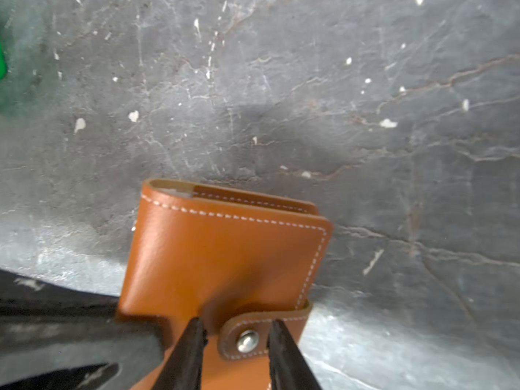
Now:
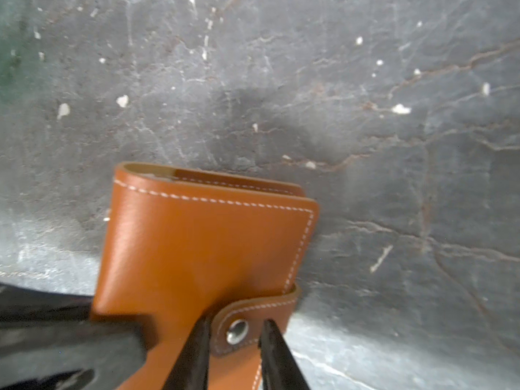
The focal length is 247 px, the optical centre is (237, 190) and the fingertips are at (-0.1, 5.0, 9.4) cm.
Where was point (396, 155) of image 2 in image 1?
[385, 165]
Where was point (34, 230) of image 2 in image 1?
[52, 235]
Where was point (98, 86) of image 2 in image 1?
[111, 102]
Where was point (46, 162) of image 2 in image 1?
[64, 172]
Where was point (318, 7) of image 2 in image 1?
[311, 31]
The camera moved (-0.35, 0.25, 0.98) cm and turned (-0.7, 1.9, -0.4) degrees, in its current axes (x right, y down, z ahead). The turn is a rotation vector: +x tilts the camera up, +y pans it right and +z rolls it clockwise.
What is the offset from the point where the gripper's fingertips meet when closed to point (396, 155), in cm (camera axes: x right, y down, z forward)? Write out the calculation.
Same point in image 1: (385, 165)
Lens distortion: small
With the camera's turn undone = (385, 165) rotated by (0.7, -1.9, 0.4) degrees = (374, 163)
Disparity in x = 374 - 396 = -22 px
Pixels from centre = 374 - 237 = 137 px
Depth = (focal length × move right - pixels from centre × move ahead) / disparity = (247 × (-0.35) - 137 × 0.98) / (-22) = (-86.45 - 134.26) / (-22) = -220.71 / (-22) = 10.0 cm
Right of the camera = (x - centre x) × depth / focal length = (396 - 237) × 10.0 / 247 = 6.4 cm
Down from the camera = (y - centre y) × depth / focal length = (155 - 190) × 10.0 / 247 = -1.4 cm
From the fingertips = (right, down, depth) - fingertips = (6.4, -1.4, 10.0) - (-0.1, 5.0, 9.4) = (6.5, -6.4, 0.6) cm
If I closed now, would that point be between the fingertips? no
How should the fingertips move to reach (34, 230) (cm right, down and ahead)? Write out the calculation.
Same point in image 1: (52, 235)
Lens distortion: small
With the camera's turn undone = (52, 235) rotated by (0.7, -1.9, 0.4) degrees = (39, 232)
Disparity in x = 39 - 34 = 5 px, too small to triangulate
Depth ≈ 19.2 cm
Right of the camera ≈ -15.8 cm
Down from the camera ≈ 2.9 cm
From the fingertips = (right, down, depth) - fingertips = (-15.8, 2.9, 19.2) - (-0.1, 5.0, 9.4) = (-15.7, -2.1, 9.8) cm
If I closed now, would that point be between the fingertips? no
